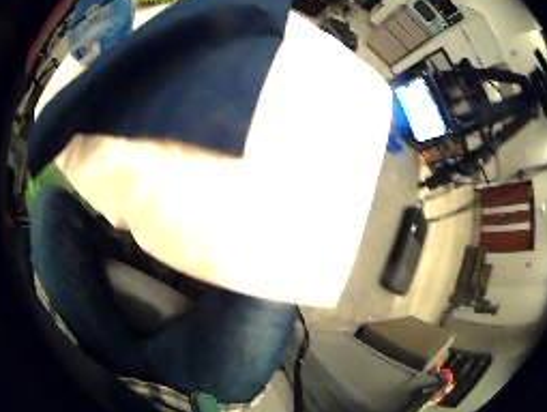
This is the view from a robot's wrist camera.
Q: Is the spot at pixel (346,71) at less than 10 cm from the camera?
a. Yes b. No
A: b. No
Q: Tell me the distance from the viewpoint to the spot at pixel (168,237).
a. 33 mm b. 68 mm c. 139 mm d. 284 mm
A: c. 139 mm
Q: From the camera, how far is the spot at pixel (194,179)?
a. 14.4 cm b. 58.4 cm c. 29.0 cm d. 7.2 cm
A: a. 14.4 cm
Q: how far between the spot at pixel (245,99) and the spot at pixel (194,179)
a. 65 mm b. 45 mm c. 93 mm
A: c. 93 mm
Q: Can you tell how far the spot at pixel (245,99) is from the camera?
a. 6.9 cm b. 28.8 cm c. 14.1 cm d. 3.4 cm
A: c. 14.1 cm
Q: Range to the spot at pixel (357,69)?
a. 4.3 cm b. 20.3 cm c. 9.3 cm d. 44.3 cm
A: b. 20.3 cm
